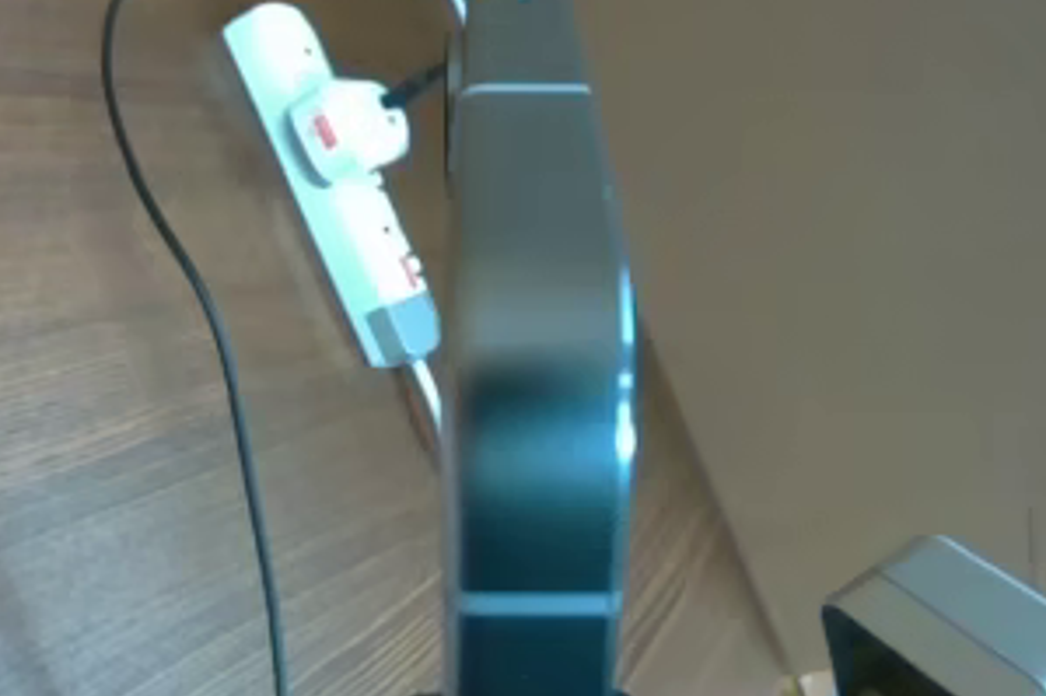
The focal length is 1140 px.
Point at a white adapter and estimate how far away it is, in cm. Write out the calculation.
Position in the image: (334, 131)
Edge pixels: (282, 3), (432, 350)
Span in the image = sqrt((432 - 282)^2 + (350 - 3)^2) = 378 px
True span: about 20.4 cm
Depth = focal length * true span / span in the image = 1140 * 20.4 / 378 = 61.5 cm
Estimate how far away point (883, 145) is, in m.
0.899
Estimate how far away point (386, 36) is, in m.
0.764
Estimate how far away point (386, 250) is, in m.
0.615
